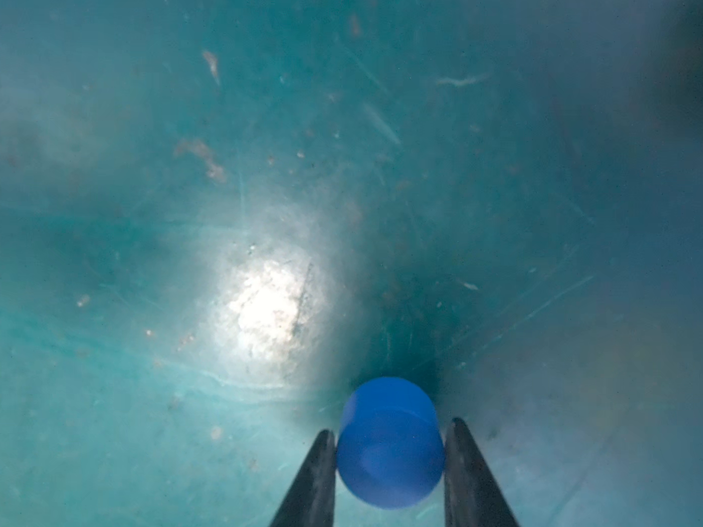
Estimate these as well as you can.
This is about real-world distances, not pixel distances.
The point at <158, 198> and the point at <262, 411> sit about 0.068 m from each other.
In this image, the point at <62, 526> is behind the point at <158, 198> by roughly 0.029 m.
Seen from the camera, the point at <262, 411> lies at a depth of 0.112 m.
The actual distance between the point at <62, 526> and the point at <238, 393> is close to 0.083 m.
